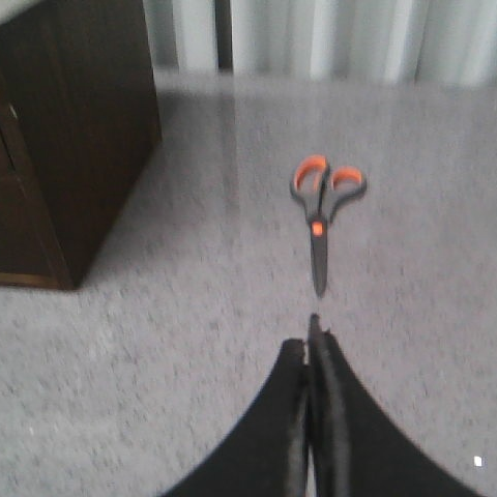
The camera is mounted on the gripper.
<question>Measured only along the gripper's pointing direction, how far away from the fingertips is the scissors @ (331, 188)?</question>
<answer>40.5 centimeters.</answer>
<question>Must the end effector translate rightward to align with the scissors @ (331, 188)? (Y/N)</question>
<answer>Y.</answer>
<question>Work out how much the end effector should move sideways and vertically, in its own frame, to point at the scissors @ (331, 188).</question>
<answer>Right by 2.4 centimeters / down by 6.6 centimeters.</answer>
